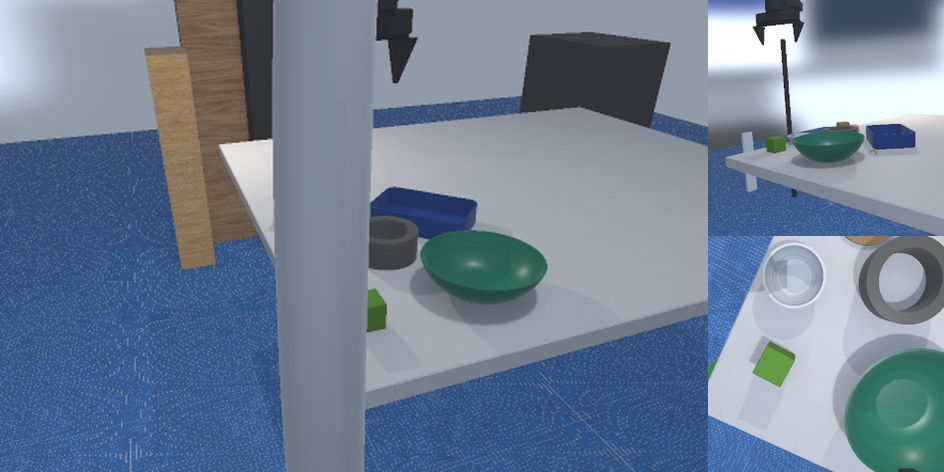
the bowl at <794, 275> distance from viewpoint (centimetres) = 38.9
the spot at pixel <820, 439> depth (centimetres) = 44.3
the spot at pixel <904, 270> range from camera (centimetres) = 40.4
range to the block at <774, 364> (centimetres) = 37.3
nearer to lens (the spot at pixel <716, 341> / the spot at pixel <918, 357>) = spot at pixel <918, 357>
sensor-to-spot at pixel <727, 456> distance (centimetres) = 139.7
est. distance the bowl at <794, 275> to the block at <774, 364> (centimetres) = 12.1
